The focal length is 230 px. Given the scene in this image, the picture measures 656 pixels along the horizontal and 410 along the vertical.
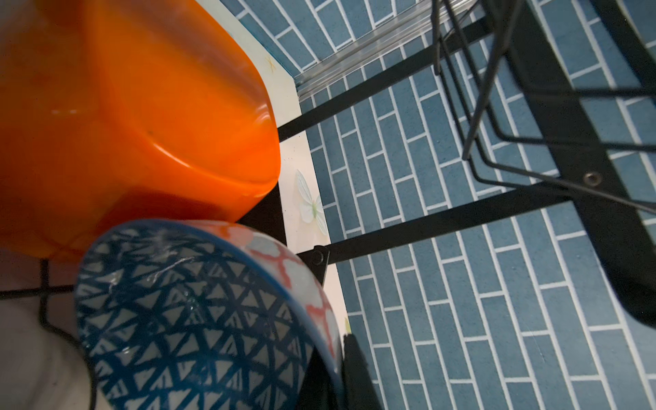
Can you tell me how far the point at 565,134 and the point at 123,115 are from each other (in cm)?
17.4

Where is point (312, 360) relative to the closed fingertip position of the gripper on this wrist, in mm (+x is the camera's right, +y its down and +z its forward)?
(-6, -4, -17)

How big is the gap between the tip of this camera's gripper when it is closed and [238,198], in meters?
0.072

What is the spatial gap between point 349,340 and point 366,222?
15.22 inches

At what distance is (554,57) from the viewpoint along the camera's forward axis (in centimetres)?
11.2

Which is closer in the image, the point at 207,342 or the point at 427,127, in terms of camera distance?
the point at 207,342

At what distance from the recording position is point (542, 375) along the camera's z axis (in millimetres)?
348

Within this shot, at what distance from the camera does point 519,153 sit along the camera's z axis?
1.221ft

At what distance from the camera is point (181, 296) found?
0.405 feet

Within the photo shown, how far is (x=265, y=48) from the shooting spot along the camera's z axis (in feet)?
1.373

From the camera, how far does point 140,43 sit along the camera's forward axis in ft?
0.241

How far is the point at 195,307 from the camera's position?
0.127 m

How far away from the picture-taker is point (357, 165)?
48.0 centimetres

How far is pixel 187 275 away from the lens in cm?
12.1

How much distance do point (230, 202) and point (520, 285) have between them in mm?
439

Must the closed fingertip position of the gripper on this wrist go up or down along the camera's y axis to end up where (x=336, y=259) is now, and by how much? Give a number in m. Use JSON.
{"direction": "up", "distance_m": 0.023}

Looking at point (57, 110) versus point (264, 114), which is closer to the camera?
point (57, 110)

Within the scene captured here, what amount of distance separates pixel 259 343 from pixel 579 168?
177mm

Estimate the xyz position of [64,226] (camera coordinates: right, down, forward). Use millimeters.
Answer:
(-101, 4, 86)

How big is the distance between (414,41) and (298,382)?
537 mm

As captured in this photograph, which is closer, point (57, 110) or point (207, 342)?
point (57, 110)

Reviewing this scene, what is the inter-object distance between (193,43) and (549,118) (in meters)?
0.163

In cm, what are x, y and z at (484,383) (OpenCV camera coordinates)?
(24.6, 25.9, 37.7)

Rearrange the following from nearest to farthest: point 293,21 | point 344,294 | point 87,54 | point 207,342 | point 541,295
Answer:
point 87,54 < point 207,342 < point 541,295 < point 293,21 < point 344,294

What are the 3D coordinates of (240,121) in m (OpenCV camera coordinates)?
(-0.044, -0.041, 0.108)

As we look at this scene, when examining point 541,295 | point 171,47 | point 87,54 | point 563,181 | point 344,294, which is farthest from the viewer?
point 344,294

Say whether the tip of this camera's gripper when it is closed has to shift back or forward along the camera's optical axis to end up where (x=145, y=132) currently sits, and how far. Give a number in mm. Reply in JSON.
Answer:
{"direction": "back", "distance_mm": 25}
